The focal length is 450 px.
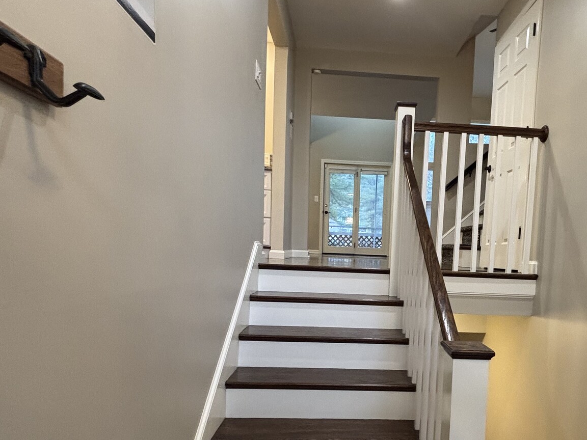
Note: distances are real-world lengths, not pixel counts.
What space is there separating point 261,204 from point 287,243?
1.55 metres

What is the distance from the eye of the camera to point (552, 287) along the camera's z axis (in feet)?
8.19

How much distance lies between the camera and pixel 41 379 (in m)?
0.85

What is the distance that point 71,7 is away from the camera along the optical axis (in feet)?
3.16

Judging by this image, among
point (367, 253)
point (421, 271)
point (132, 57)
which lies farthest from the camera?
point (367, 253)

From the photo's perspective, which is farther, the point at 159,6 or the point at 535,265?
the point at 535,265

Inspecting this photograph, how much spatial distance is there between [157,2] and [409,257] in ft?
5.17

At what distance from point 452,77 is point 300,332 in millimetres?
4024

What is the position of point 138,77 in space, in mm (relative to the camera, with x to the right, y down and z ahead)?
(-370, -344, 1264)

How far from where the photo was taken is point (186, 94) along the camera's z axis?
1628mm

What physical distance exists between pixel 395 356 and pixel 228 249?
1006mm

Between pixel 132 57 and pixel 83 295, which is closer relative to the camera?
pixel 83 295

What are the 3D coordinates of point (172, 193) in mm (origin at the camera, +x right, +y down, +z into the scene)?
(-362, -71, 1512)

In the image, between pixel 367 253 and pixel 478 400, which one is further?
pixel 367 253

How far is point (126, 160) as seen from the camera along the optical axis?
1.20 m

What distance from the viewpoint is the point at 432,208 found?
315cm

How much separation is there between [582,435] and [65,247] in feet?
7.94

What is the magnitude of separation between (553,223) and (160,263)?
230 centimetres

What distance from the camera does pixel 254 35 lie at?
2.74 m

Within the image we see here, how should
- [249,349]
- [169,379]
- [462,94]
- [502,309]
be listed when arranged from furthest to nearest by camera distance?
[462,94] → [502,309] → [249,349] → [169,379]

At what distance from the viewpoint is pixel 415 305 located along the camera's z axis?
6.76 feet

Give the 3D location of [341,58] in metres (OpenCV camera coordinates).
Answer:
(0.59, -1.79, 5.32)

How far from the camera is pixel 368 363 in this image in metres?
2.24
